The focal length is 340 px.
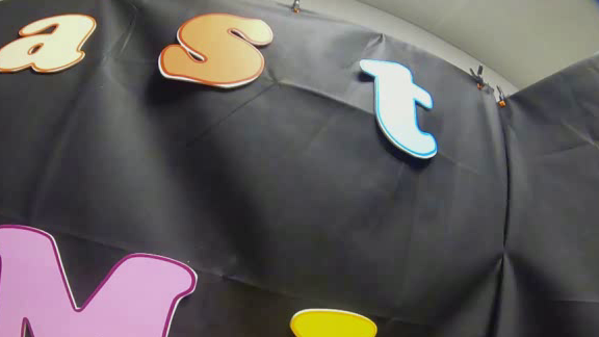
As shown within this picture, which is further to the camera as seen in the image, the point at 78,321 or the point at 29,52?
the point at 29,52

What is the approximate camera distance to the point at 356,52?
773mm

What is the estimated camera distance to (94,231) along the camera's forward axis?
434 millimetres

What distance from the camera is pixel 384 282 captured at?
567mm

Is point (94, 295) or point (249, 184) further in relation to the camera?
point (249, 184)

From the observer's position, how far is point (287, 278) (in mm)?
515

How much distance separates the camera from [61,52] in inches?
20.48

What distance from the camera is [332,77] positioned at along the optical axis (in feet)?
2.301

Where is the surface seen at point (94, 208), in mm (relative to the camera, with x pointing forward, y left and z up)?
(444, 315, -57)

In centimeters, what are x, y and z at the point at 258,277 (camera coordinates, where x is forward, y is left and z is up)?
(50.3, 6.3, -19.6)

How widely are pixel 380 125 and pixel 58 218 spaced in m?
0.629

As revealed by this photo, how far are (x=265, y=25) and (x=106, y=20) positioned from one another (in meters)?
0.352

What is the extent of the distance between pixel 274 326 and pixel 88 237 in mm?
347

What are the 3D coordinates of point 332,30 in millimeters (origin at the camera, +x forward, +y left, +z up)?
(786, -104, 402)

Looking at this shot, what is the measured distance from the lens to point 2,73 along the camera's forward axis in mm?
455

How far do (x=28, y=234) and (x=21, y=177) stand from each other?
11.3 cm

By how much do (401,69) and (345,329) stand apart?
694 mm

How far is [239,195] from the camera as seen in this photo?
1.753ft

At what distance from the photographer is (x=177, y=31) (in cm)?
63.9

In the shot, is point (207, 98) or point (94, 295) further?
point (207, 98)

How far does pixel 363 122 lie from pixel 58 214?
59.1 cm
